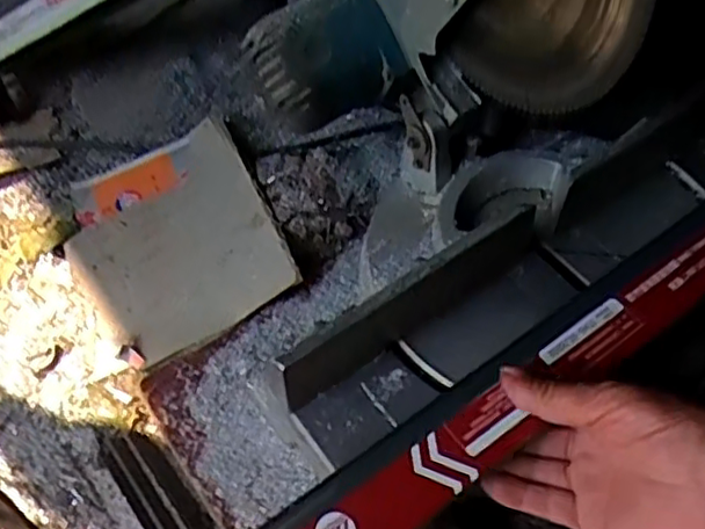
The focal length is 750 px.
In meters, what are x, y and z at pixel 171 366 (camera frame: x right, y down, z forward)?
(-0.152, 0.085, 0.626)

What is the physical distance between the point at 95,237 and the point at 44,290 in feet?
0.22

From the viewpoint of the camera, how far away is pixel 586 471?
0.44m

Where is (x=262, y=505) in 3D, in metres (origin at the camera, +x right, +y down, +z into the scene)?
(-0.068, 0.181, 0.561)

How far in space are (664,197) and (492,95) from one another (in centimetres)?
19.2

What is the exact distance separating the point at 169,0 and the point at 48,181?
32.6 centimetres

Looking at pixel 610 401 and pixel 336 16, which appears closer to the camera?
pixel 610 401

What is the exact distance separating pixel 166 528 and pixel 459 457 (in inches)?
10.09

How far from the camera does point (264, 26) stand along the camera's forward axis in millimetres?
563

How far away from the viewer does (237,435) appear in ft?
1.94

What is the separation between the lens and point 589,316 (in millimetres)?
482

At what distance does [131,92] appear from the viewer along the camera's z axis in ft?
2.70

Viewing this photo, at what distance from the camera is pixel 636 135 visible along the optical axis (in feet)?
1.99

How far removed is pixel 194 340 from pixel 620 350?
350 mm

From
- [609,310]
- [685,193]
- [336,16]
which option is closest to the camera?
[609,310]

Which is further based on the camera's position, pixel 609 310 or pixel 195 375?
pixel 195 375

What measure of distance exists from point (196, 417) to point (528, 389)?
29.1cm

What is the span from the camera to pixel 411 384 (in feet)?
1.74

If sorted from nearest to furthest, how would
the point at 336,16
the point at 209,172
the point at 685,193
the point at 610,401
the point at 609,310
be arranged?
the point at 610,401 → the point at 609,310 → the point at 336,16 → the point at 685,193 → the point at 209,172

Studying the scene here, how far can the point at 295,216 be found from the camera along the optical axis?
688mm

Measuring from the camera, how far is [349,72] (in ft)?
1.90

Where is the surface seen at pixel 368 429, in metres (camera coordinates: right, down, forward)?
(0.011, 0.113, 0.512)

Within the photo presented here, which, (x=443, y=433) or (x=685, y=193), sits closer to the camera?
(x=443, y=433)
